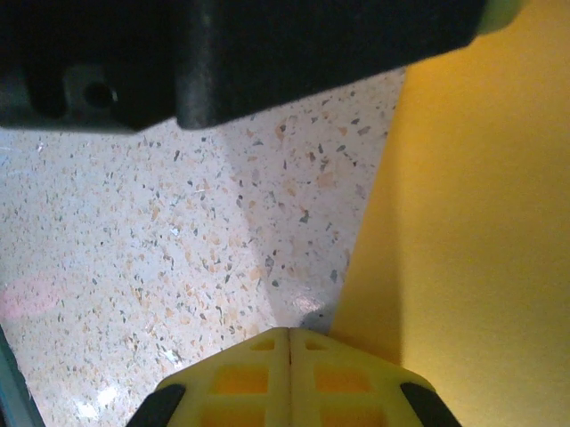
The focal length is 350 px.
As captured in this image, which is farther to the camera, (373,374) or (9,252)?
(9,252)

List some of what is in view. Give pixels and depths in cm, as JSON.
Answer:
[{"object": "dark housing", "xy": [223, 53], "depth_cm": 3.5}]

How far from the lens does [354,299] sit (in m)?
0.082

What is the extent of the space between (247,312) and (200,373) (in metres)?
0.039

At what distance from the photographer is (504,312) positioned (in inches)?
2.43

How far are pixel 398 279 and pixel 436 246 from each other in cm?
1.1

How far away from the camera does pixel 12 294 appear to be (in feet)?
0.767

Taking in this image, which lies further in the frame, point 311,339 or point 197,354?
point 197,354

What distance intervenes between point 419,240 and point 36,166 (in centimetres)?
22.4

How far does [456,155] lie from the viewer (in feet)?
0.213

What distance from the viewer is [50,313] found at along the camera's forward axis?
0.196 metres

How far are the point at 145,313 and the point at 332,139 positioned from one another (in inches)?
4.04

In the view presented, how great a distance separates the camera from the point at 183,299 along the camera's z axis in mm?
124

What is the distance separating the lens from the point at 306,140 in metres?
0.093

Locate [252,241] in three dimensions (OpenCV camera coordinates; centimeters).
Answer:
(-1.0, 0.7, 10.4)

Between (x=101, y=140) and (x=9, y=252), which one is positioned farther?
(x=9, y=252)

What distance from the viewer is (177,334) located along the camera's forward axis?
12.6 centimetres

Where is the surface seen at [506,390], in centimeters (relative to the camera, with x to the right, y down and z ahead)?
(4.0, 3.1, 6.2)
